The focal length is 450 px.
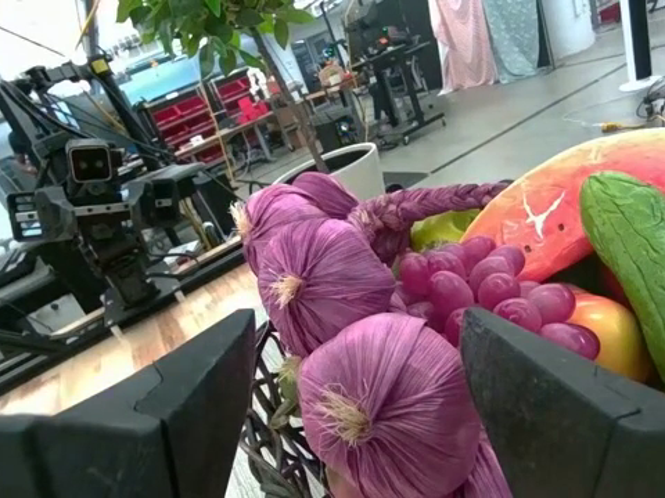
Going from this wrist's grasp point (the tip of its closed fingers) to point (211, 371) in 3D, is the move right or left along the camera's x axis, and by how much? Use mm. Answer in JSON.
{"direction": "left", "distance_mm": 27}

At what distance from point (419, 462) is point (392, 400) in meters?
0.019

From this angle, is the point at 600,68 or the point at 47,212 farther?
the point at 600,68

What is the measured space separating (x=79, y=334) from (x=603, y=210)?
75.7cm

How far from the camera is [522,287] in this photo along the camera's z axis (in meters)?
0.203

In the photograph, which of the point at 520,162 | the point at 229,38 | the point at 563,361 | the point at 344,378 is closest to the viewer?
the point at 563,361

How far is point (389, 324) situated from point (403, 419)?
1.01 inches

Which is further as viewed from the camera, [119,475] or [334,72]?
[334,72]

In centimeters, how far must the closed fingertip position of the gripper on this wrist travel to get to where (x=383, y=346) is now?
1.7

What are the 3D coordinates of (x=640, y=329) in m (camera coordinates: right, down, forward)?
(0.131, 0.035, 0.194)

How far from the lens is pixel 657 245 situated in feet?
0.596

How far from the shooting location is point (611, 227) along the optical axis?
198mm

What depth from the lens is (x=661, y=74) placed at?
3331 millimetres

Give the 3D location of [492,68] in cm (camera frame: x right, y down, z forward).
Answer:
(168.4, -190.9, 478.4)

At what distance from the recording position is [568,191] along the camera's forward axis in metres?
0.255

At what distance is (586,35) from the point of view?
4676 mm

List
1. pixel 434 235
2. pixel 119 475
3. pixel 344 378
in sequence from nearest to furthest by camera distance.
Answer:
pixel 119 475, pixel 344 378, pixel 434 235

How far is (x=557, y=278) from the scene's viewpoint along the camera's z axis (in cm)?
24.6

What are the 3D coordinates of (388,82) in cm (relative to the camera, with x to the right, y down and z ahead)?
(52.9, -158.9, 428.9)

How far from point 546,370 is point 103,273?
71.5 centimetres

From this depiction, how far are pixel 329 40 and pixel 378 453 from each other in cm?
472.5

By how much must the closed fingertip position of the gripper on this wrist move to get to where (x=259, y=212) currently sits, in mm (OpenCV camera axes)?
(-42, -37, 110)

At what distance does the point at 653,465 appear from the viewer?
0.176 feet

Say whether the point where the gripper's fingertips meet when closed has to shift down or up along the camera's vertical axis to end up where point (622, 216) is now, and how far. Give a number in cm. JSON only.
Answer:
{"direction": "up", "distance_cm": 3.3}

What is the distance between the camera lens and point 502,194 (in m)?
0.283

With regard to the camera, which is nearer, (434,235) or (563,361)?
(563,361)

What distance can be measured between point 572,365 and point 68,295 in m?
1.123
